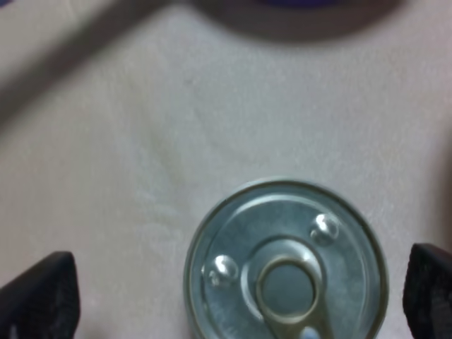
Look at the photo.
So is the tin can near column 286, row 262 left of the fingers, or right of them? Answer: The answer is right.
